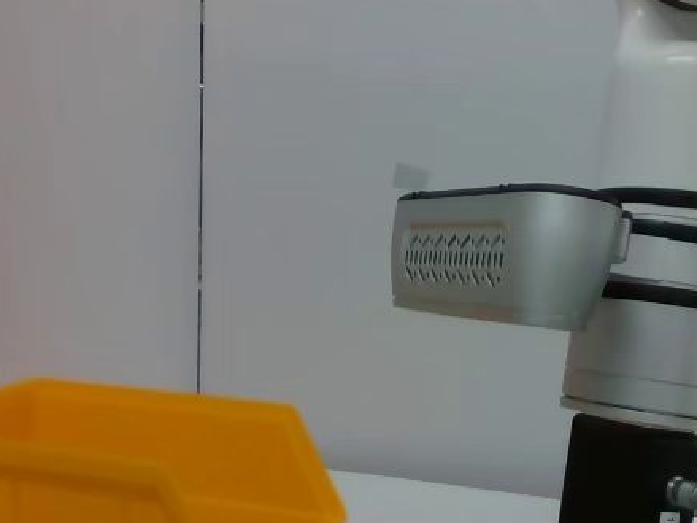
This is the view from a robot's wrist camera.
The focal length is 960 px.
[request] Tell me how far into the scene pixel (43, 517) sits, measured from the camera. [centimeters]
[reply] 45.9
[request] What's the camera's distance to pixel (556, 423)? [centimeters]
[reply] 83.9
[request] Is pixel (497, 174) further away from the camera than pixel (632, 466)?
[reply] yes
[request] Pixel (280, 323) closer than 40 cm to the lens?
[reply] no
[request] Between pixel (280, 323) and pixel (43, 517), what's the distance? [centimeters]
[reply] 44.7
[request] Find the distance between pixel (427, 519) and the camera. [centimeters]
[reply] 73.1
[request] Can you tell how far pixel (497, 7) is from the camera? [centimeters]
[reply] 83.0
